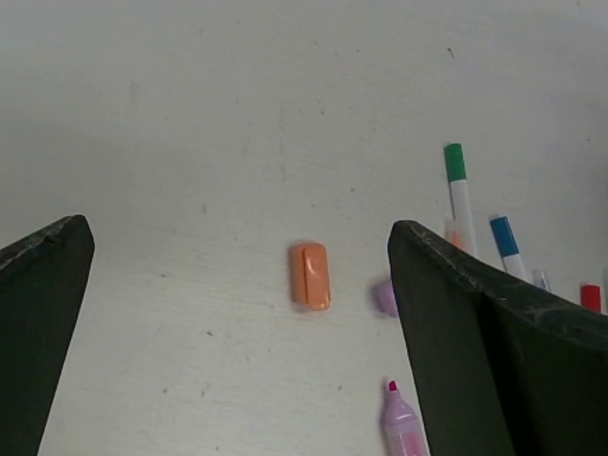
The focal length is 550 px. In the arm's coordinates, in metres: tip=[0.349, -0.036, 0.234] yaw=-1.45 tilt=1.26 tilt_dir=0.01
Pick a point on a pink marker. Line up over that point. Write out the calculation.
Pink marker: at (409, 449)
Where the gripper would land: (146, 311)
Offset right in the picture ≈ 0.173 m
Offset up in the picture ≈ -0.083 m
Picture right, in the arm's axes = (cos(yaw), sin(yaw)) = (cos(-1.45), sin(-1.45)) = (0.121, -0.993)
Picture up, in the arm's axes = (-sin(yaw), cos(yaw)) = (0.993, 0.121)
Move = offset right * picture right + offset up * picture up = 0.173 * (0.121, -0.993) + (-0.083) * (0.993, 0.121) = (-0.061, -0.182) m
New position = tip + move = (0.349, -0.036) + (-0.061, -0.182) = (0.288, -0.218) m
Length of the move = sqrt((-0.061)^2 + (-0.182)^2) = 0.192 m
Lined up before moving (within 0.02 m)? 0.192 >= 0.02, so no
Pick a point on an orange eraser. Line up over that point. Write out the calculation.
Orange eraser: at (310, 265)
Where the gripper would land: (146, 311)
Offset right in the picture ≈ 0.105 m
Offset up in the picture ≈ 0.032 m
Picture right, in the arm's axes = (cos(yaw), sin(yaw)) = (cos(-1.45), sin(-1.45)) = (0.121, -0.993)
Picture up, in the arm's axes = (-sin(yaw), cos(yaw)) = (0.993, 0.121)
Move = offset right * picture right + offset up * picture up = 0.105 * (0.121, -0.993) + 0.032 * (0.993, 0.121) = (0.044, -0.100) m
New position = tip + move = (0.349, -0.036) + (0.044, -0.100) = (0.393, -0.136) m
Length of the move = sqrt(0.044^2 + (-0.100)^2) = 0.109 m
Lined up before moving (within 0.02 m)? 0.109 >= 0.02, so no
